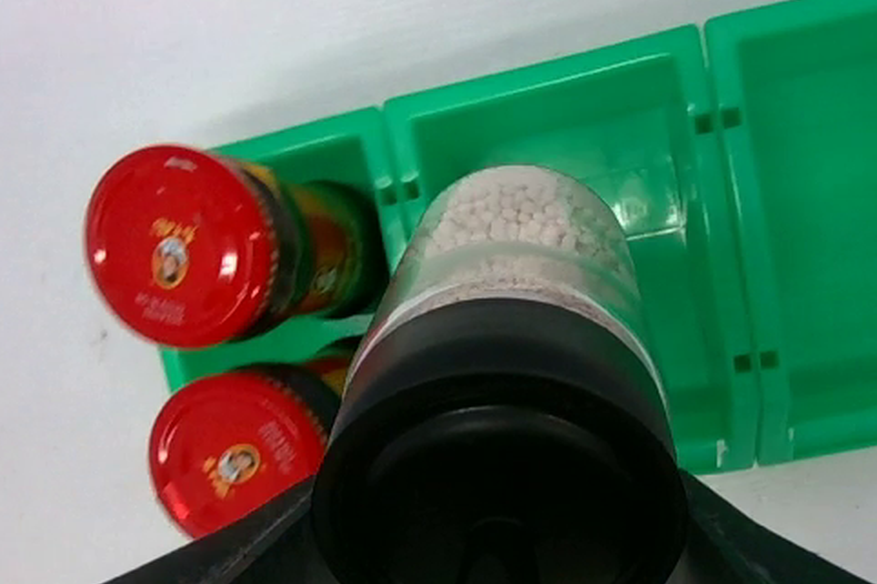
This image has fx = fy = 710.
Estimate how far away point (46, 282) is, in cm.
38.7
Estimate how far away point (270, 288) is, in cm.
23.1
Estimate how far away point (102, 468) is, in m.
0.40
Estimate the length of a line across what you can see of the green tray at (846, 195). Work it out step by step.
Physical size ≈ 17.7 cm
Opposite edges: (644, 39), (748, 467)
Size in pixels = √((748 - 644)² + (467 - 39)²) = 440 px
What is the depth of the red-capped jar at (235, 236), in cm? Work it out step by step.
Physical size ≈ 5.7 cm
Opposite edges: (235, 161), (235, 339)
Size in pixels = 339 - 161 = 178 px
Distance = focal length · physical size / size in pixels = 710 · 5.7 / 178 = 22.7 cm
